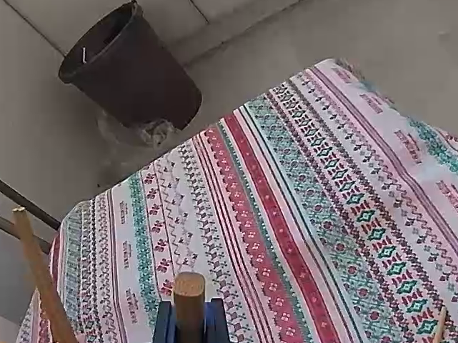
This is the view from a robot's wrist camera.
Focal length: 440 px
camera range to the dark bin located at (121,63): 37 inches.
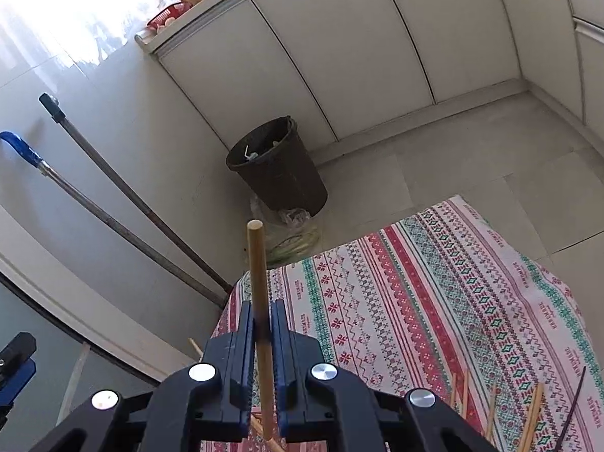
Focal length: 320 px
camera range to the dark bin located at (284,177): 37 inches.
